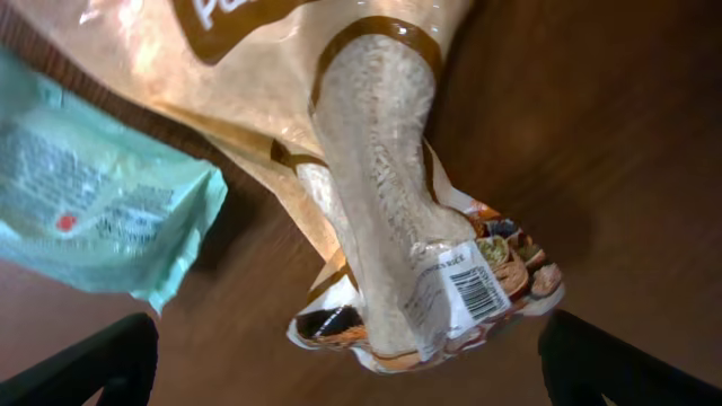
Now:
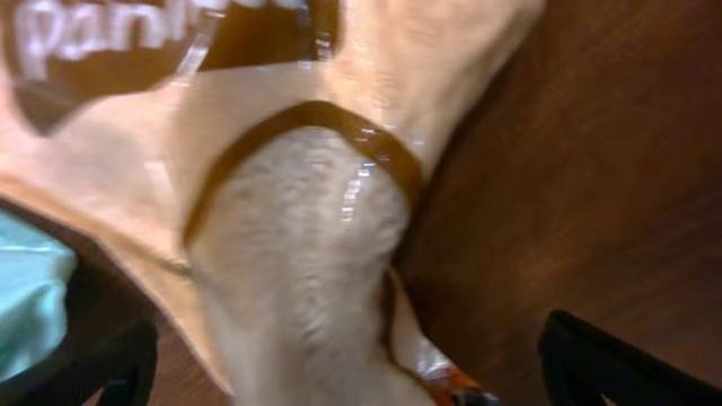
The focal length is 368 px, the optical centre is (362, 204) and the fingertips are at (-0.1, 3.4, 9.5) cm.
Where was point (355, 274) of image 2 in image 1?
[405, 133]
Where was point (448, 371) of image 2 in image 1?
[478, 207]
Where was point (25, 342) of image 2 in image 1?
[198, 217]
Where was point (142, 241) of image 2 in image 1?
[268, 132]
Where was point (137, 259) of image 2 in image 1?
[249, 162]
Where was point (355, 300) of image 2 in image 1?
[407, 153]
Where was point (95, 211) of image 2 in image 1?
[236, 115]
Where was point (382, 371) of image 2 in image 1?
[432, 207]
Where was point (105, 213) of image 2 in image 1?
[243, 115]
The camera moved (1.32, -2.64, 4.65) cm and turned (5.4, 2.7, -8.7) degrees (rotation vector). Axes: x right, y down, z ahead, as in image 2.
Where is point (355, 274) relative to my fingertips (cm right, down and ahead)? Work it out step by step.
Match in image 1: (405, 133)
Lens distortion: small
With the camera's turn undone = (405, 133) rotated by (-5.4, -2.7, 8.7) degrees = (395, 174)
Parallax in y = 174 - 274 = -100 px
Pixels from centre = 174 - 204 = -30 px
Depth = (focal length * move down - pixels from centre * move ahead) / parallax = (368 * (-2.64) - (-30) * 4.65) / (-100) = (-971.52 - (-139.5)) / (-100) = -832.02 / (-100) = 8.3 cm
Right of the camera = (x - centre x) * depth / focal length = (355 - 362) * 8.3 / 368 = -0.2 cm
Down from the camera = (y - centre y) * depth / focal length = (274 - 204) * 8.3 / 368 = 1.6 cm
From the fingertips = (right, down, depth) - fingertips = (-0.2, 1.6, 8.3) - (-0.1, 3.4, 9.5) = (-0.1, -1.8, -1.2) cm
Would the fingertips close on that exact spot? no
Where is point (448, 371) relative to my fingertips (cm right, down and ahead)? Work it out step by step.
Match in image 1: (478, 207)
Lens distortion: small
With the camera's turn undone = (478, 207) rotated by (-5.4, -2.7, 8.7) degrees = (456, 258)
Parallax in y = 258 - 371 = -113 px
Pixels from centre = 258 - 204 = 54 px
Depth = (focal length * move down - pixels from centre * move ahead) / parallax = (368 * (-2.64) - 54 * 4.65) / (-113) = (-971.52 - 251.1) / (-113) = -1222.62 / (-113) = 10.8 cm
Right of the camera = (x - centre x) * depth / focal length = (448 - 362) * 10.8 / 368 = 2.5 cm
Down from the camera = (y - centre y) * depth / focal length = (371 - 204) * 10.8 / 368 = 4.9 cm
From the fingertips = (right, down, depth) - fingertips = (2.5, 4.9, 10.8) - (-0.1, 3.4, 9.5) = (2.6, 1.5, 1.3) cm
Would the fingertips close on that exact spot? no
